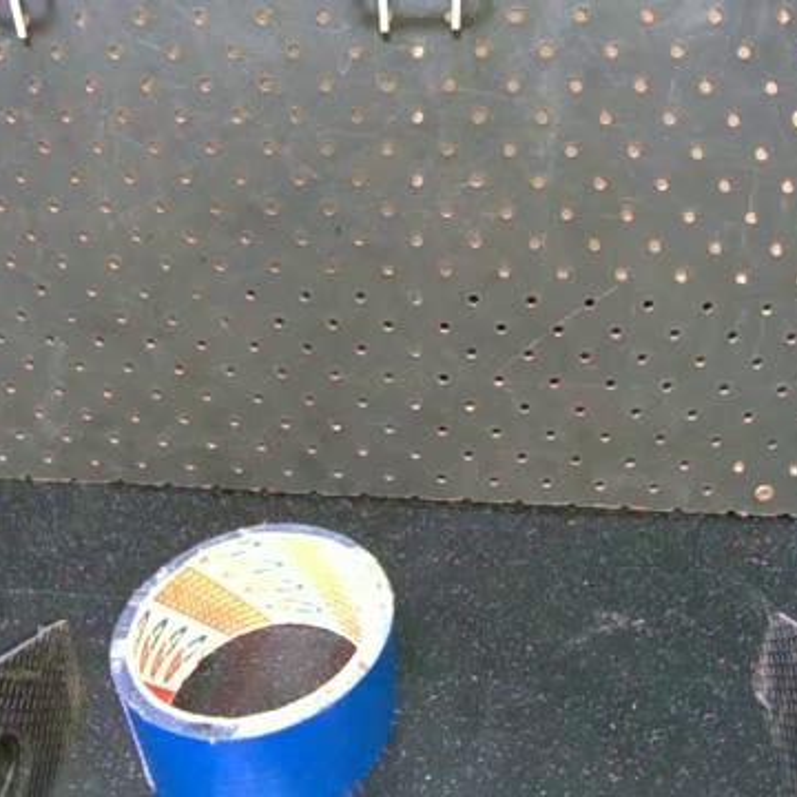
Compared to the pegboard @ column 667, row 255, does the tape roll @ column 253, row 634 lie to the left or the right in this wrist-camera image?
Left

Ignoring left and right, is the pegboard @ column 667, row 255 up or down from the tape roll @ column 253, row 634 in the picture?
Up

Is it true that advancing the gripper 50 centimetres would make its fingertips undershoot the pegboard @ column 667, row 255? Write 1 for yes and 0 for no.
0

